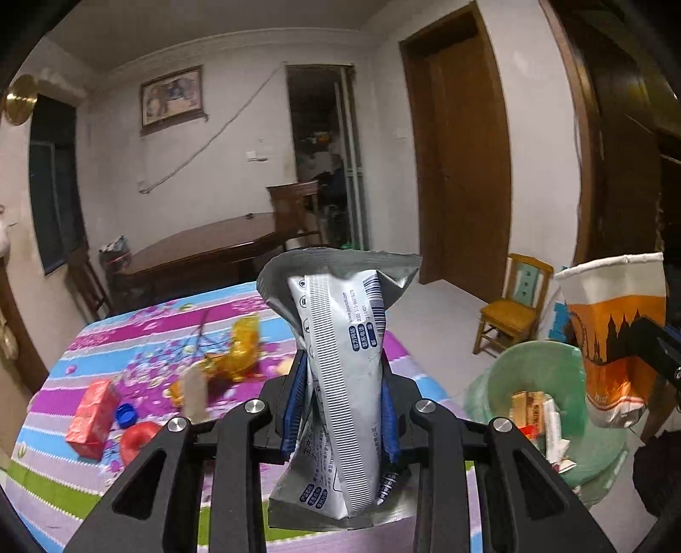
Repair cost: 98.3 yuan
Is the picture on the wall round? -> No, the framed picture on the wall is rectangular.
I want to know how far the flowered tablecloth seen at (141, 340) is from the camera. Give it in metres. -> 0.409 m
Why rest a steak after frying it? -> Resting lets the meat hold on to more of its juices when it is cut.
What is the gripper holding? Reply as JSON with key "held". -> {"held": "white and silver packet"}
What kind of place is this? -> It looks like a room in a home, with tables, chairs and doorways.
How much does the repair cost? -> The repair costs 98.3 yuan.
